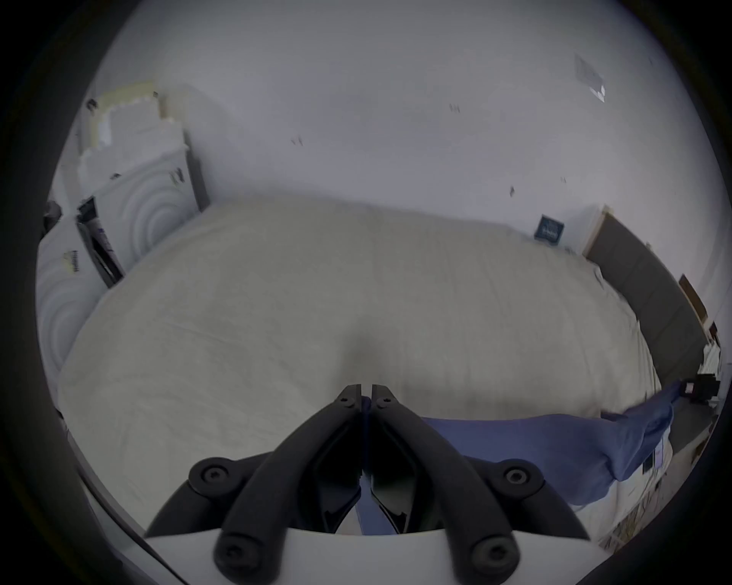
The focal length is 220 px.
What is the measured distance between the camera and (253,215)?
28.52 inches

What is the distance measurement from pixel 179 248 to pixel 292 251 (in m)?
0.449

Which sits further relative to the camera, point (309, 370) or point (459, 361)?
point (459, 361)

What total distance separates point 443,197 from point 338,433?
99.4 centimetres

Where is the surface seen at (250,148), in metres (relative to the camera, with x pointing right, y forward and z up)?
(-0.560, 0.788, 0.699)

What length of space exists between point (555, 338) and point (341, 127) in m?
1.033

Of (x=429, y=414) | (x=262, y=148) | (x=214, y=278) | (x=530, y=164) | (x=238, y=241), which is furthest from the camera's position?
(x=262, y=148)

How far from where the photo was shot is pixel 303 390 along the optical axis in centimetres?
30.6

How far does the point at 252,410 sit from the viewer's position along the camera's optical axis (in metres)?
0.270

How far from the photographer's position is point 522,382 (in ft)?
1.061

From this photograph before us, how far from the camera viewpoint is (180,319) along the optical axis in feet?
1.195

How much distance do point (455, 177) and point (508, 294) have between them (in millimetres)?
584

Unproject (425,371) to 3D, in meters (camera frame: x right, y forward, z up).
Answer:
(0.100, 0.344, -0.133)

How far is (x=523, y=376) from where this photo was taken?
0.334 metres

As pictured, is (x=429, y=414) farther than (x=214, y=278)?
No

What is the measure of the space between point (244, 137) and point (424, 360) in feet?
3.834

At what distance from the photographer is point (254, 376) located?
311 millimetres

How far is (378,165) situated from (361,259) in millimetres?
526

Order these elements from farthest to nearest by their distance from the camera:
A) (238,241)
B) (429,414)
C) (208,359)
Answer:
1. (238,241)
2. (208,359)
3. (429,414)

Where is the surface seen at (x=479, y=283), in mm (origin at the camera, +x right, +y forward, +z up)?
(300, 524, 26)

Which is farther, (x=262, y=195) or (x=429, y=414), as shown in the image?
(x=262, y=195)

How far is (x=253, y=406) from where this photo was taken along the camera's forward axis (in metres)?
0.275

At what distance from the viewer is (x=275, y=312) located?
0.409 meters
